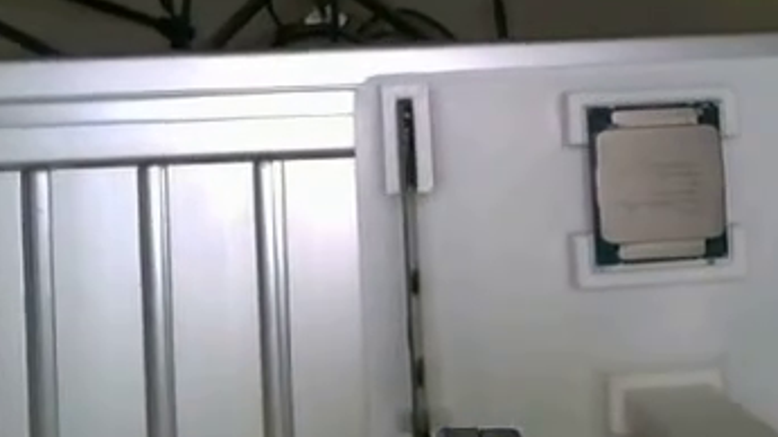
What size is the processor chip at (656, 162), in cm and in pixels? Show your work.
Real span: about 5.1 cm
Edges: (653, 106), (662, 259)
Span in the image = sqrt((662 - 653)^2 + (259 - 106)^2) = 153 px
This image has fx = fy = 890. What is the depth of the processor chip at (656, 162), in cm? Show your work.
Distance from the camera = focal length * real span / span in the image = 890 * 5.1 / 153 = 29.7 cm
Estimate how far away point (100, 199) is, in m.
0.305
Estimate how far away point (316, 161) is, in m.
0.308
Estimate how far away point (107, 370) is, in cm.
30.2
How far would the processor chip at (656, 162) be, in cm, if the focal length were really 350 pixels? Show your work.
Distance from the camera = focal length * real span / span in the image = 350 * 5.1 / 153 = 11.7 cm
